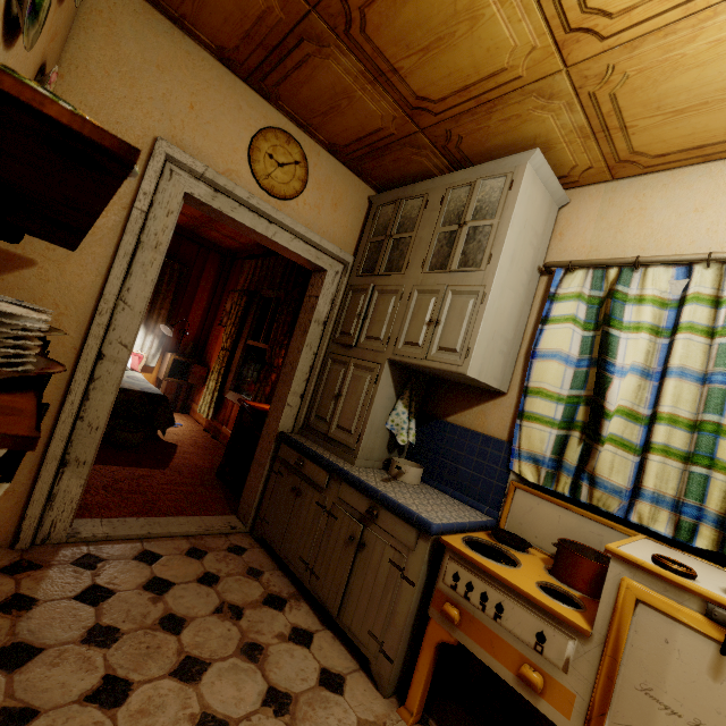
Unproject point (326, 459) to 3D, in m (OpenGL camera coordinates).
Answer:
(-0.23, -0.62, -2.30)

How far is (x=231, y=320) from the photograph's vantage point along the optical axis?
543 cm

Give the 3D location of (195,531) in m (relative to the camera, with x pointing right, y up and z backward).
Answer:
(-1.16, -1.16, -2.51)

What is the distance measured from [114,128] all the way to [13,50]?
0.99 meters

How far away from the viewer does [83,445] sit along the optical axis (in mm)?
2018

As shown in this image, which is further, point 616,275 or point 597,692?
point 616,275

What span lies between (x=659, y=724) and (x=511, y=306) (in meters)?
1.75

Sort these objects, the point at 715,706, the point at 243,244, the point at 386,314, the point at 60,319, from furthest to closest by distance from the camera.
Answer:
the point at 243,244 > the point at 386,314 > the point at 60,319 > the point at 715,706

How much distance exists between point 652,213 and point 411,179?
5.10 feet

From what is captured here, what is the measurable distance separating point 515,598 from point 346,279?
2340 mm

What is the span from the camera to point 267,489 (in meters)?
2.74

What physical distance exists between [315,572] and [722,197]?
2903 mm

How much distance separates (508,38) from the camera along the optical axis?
1.55 m

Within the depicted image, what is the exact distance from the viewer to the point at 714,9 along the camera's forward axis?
4.12 ft

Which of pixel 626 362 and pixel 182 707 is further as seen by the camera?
pixel 626 362

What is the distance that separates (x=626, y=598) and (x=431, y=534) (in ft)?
2.38

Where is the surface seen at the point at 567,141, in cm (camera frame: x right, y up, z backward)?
(112, 121, -198)

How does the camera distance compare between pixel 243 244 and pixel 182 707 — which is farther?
pixel 243 244

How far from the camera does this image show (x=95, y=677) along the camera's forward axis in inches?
53.3

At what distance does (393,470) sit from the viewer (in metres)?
2.38

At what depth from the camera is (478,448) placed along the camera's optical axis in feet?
7.54

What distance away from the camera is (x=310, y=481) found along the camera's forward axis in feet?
7.90

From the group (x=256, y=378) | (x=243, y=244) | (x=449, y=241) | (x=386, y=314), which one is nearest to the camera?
(x=449, y=241)
